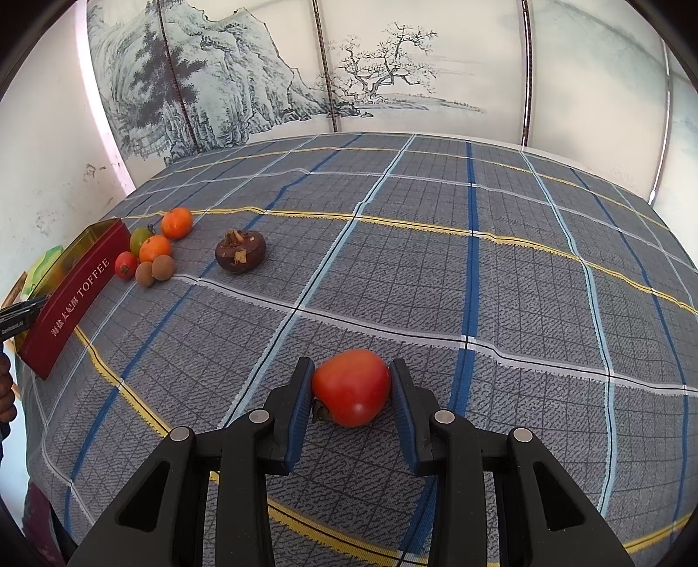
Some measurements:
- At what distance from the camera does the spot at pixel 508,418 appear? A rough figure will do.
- ~0.10 m
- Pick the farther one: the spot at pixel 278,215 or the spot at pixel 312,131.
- the spot at pixel 312,131
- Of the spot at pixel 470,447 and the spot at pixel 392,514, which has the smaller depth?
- the spot at pixel 470,447
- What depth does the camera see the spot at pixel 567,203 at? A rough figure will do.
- ~0.24 m
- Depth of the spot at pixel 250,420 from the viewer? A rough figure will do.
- ~0.07 m
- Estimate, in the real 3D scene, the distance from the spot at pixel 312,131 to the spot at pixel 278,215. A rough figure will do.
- ~0.54 m
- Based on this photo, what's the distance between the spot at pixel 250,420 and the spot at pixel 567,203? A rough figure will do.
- ~0.38 m
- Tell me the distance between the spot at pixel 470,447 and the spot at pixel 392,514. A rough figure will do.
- ~0.05 m
